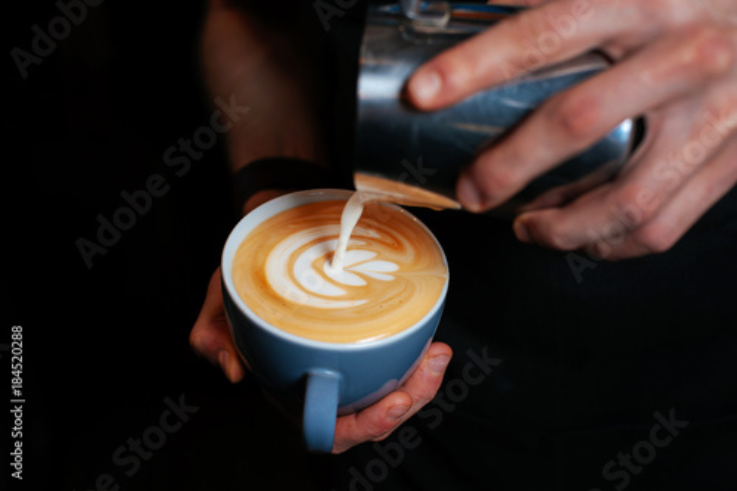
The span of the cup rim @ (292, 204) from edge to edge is 0.095 metres.
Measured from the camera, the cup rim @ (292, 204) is 0.357 metres away.
